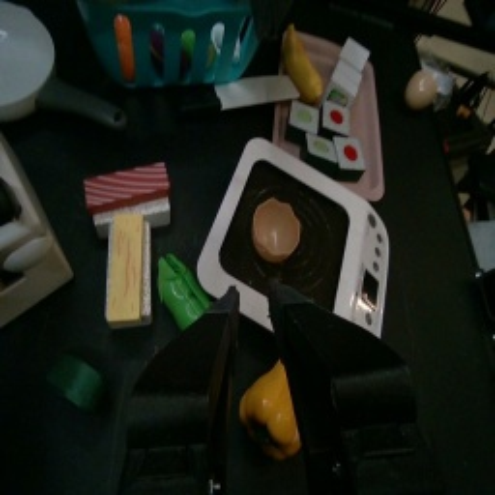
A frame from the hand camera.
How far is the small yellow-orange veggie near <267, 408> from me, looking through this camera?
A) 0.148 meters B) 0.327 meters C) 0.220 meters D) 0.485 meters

C) 0.220 meters

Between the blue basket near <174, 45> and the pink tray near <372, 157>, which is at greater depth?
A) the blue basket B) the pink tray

B) the pink tray

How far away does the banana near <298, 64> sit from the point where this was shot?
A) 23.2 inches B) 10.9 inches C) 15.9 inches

C) 15.9 inches

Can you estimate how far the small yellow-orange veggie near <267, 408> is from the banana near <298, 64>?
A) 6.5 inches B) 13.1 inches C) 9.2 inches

B) 13.1 inches

